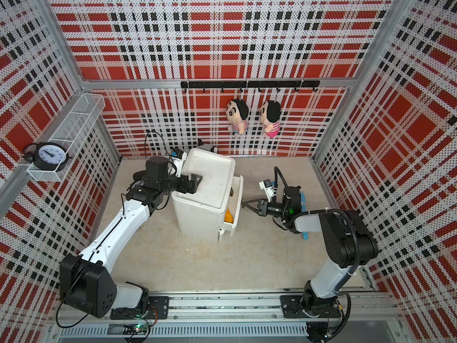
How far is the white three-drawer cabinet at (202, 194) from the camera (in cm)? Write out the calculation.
Actual size ~ 38.2 cm
Endpoints: (193, 236), (212, 152)
Size in the image = sqrt((212 - 193)**2 + (236 - 152)**2) = 86 px
Focal length ~ 210 px
Depth = focal length * actual size / size in the image = 210 * 38.2 / 86 = 93.3 cm
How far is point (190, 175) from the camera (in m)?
0.714
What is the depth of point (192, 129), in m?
1.146
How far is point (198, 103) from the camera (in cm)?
101.5
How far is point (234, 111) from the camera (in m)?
0.930
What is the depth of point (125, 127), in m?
1.118
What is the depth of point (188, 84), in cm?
89.6
